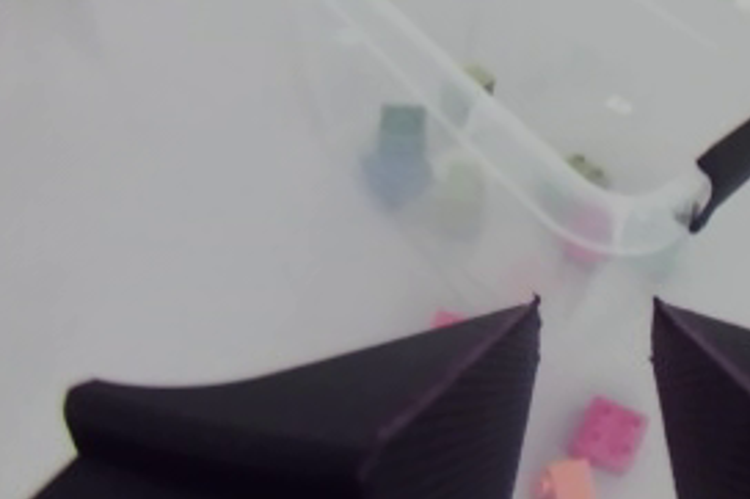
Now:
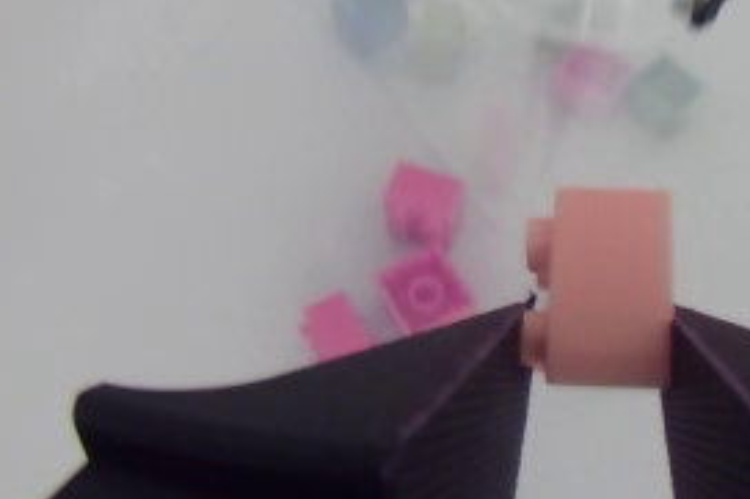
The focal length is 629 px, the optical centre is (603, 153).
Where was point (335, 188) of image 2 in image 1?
[374, 327]
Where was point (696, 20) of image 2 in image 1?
[693, 227]
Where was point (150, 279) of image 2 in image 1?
hidden
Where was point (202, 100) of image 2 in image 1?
[246, 241]
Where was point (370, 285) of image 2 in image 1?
hidden
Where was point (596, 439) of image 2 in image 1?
out of view
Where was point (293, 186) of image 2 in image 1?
[337, 324]
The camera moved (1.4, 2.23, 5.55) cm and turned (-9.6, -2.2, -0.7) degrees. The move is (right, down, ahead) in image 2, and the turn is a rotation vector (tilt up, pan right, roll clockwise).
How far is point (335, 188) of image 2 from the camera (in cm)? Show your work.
In image 1: (374, 327)
Lens distortion: too large to triangulate
Estimated depth ≈ 27.7 cm
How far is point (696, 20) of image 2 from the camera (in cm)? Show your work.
In image 1: (693, 227)
Lens distortion: small
Corrected for the turn = (693, 227) rotated by (9.6, 2.2, 0.7) degrees = (717, 123)
Shift in y = 123 - 20 = 103 px
Pixels from centre = 123 - 153 = -30 px
Depth = (focal length · move down - pixels from centre · move ahead) / shift = (629 · 2.23 - (-30) · 5.55) / 103 = (1402.67 - (-166.5)) / 103 = 1569.17 / 103 = 15.2 cm
